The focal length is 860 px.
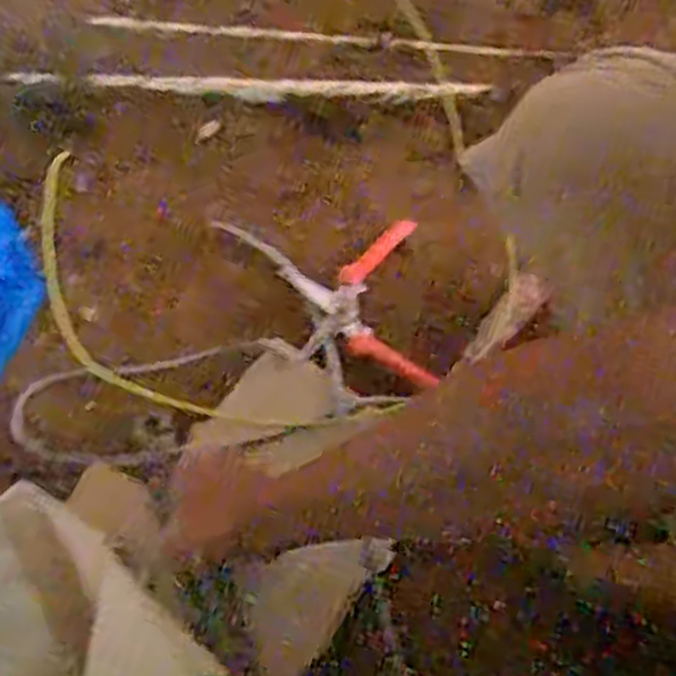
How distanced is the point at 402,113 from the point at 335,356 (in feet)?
0.848

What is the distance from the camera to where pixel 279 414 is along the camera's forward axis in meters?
0.681

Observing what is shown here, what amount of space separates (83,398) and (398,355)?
0.257m

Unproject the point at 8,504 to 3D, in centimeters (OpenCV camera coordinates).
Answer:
(-23.9, 11.9, 63.4)

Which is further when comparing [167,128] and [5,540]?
[167,128]

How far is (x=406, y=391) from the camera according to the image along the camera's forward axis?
0.717 m

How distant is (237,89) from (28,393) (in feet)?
1.184

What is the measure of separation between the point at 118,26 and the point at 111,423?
43.5cm

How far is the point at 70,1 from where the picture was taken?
0.882 meters

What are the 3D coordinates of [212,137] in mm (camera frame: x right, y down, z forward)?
(-125, -200, 842)

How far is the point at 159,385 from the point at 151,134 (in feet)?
0.894

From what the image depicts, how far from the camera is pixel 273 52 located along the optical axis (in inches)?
35.35

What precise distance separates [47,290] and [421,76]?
0.430 metres

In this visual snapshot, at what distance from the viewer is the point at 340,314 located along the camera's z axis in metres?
0.742

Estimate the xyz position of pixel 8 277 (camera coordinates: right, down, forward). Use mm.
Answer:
(-277, -52, 721)

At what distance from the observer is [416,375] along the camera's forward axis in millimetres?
728

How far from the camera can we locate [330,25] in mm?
849

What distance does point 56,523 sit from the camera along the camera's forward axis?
0.644 metres

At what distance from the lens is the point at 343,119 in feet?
2.702
